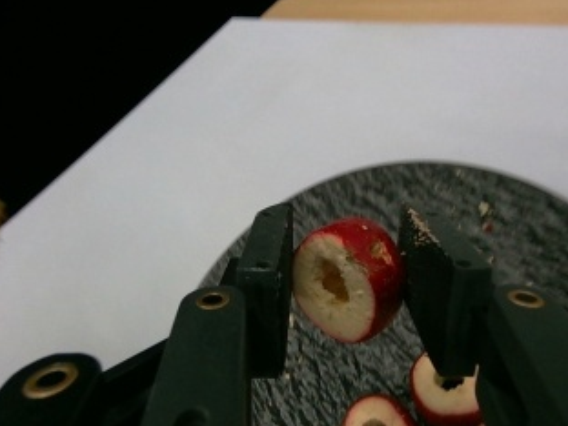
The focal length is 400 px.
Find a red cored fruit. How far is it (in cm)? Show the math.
Location: (348, 264)
Endpoints: (348, 217), (348, 341)
Span in pixels = 341 - 217 = 124 px
Actual span ≈ 3.1 cm
Distance = focal length · actual span / span in pixels = 400 · 3.1 / 124 = 10.0 cm
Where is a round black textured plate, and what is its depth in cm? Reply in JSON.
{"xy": [548, 250], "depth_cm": 15.8}
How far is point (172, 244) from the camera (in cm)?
28.5
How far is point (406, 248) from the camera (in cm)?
9.7
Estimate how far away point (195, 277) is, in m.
0.255
